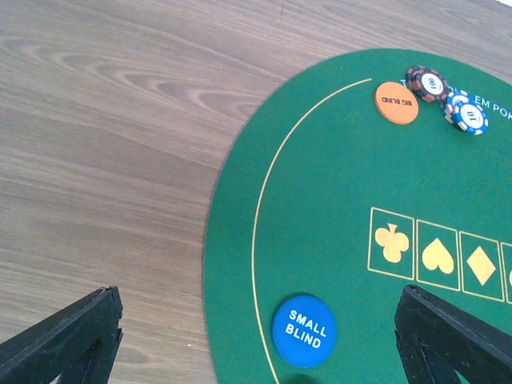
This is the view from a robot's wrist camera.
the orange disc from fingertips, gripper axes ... Right 145 mm; up 19 mm; forward 257 mm.
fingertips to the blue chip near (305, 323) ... Right 36 mm; down 109 mm; forward 93 mm.
